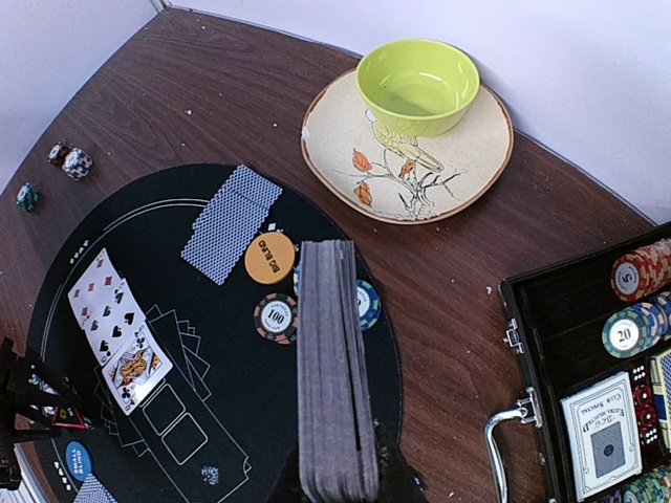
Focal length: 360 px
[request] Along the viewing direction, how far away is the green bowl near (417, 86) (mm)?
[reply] 330 millimeters.
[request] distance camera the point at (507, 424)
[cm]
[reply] 23.8 centimeters.
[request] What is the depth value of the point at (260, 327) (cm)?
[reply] 28.7 centimeters.
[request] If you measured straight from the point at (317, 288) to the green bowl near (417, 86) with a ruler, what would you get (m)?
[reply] 0.306 meters.
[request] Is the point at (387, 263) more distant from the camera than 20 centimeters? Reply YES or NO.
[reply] YES.
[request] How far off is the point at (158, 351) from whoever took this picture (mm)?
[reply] 306 millimeters.
